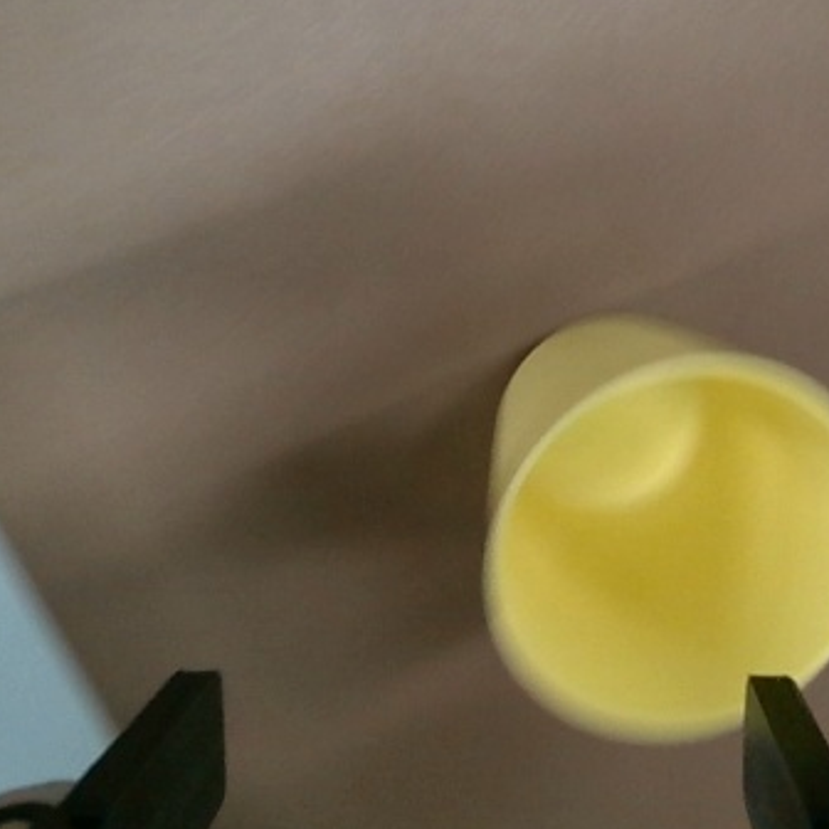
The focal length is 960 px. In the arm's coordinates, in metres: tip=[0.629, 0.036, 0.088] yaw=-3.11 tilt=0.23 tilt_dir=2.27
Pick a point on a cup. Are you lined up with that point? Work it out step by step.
Cup: at (684, 526)
Where the gripper would land: (457, 478)
Gap right in the image: about 0.058 m
Gap up in the image: about -0.011 m
Image right, in the arm's axes = (cos(yaw), sin(yaw)) = (cos(-3.11), sin(-3.11)) = (-1.000, -0.032)
Image up, in the arm's axes = (-sin(yaw), cos(yaw)) = (0.032, -1.000)
Move = gap right * image right + gap up * image up = 0.058 * (-1.000, -0.032) + (-0.011) * (0.032, -1.000) = (-0.058, 0.009) m
New position = tip + move = (0.629, 0.036) + (-0.058, 0.009) = (0.571, 0.045) m
Length of the move = sqrt((-0.058)^2 + 0.009^2) = 0.059 m
Lined up (within 0.02 m)? 0.059 >= 0.02, so no
